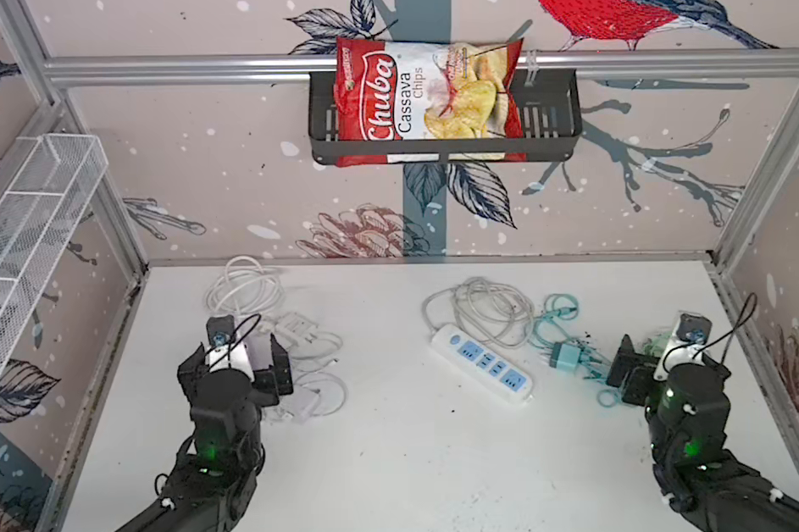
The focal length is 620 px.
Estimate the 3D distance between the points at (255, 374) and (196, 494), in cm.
19.0
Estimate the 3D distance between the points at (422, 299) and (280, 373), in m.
0.430
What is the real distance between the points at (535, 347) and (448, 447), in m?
0.263
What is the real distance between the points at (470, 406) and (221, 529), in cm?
51.3
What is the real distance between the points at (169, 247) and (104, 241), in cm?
12.2
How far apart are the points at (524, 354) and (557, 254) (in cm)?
29.2
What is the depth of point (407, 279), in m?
1.222
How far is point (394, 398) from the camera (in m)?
1.039
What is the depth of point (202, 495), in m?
0.616
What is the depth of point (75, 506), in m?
0.916
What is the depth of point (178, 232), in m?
1.243
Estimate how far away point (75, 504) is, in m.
0.918
